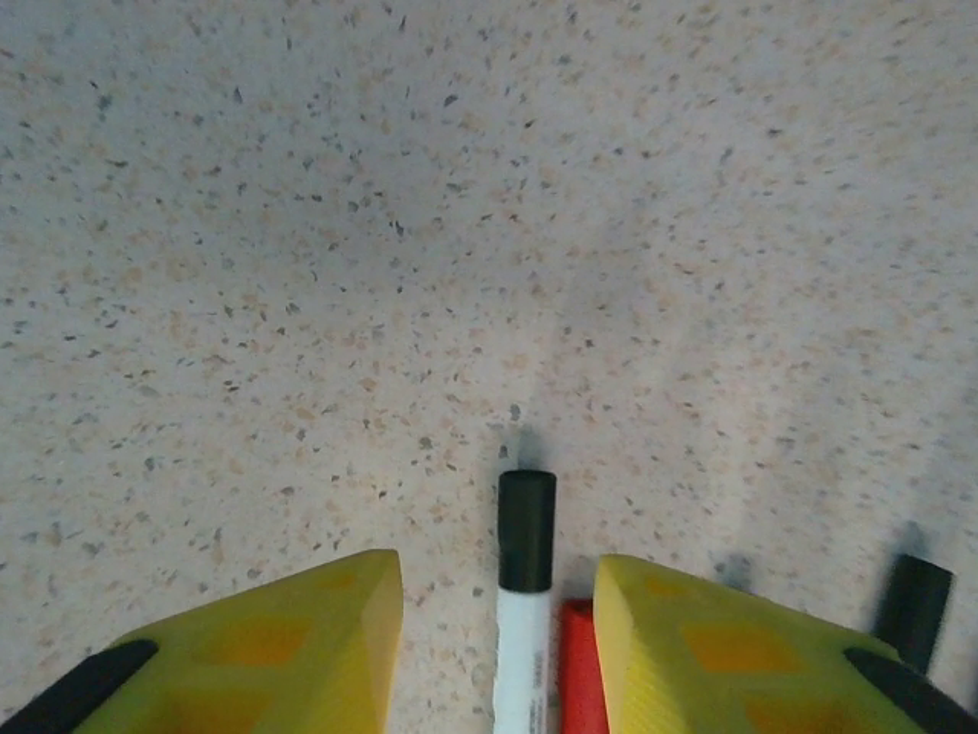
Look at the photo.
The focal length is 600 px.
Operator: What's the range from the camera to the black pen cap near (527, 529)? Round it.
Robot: Approximately 6 inches.
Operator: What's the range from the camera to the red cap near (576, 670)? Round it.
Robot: Approximately 6 inches.
